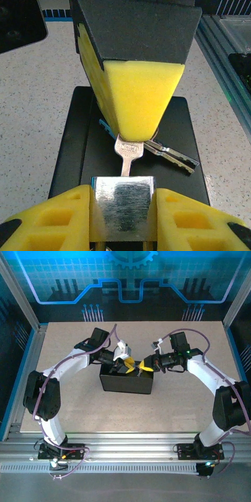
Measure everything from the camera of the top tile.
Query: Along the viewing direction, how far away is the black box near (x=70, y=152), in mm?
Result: 119 mm
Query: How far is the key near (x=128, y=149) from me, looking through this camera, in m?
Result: 0.098 m
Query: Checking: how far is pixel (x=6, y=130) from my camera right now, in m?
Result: 0.338 m
